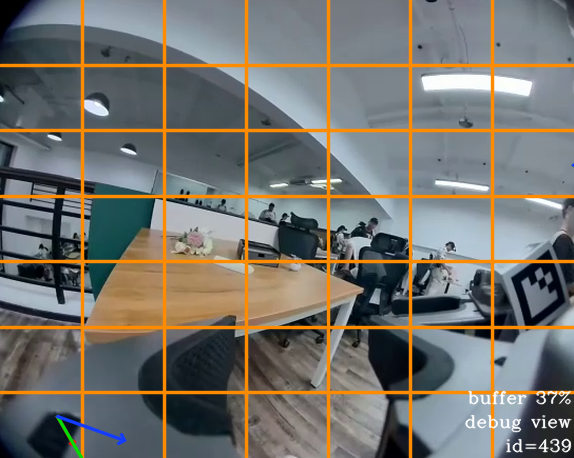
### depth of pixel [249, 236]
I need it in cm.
142 centimetres

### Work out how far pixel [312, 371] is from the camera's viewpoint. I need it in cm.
89 centimetres

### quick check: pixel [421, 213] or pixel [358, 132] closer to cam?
Pixel [358, 132]

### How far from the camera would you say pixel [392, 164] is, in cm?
366 centimetres

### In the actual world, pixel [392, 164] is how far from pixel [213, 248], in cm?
466 centimetres

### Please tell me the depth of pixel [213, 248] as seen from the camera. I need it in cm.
87 centimetres

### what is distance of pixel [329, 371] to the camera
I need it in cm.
89 centimetres

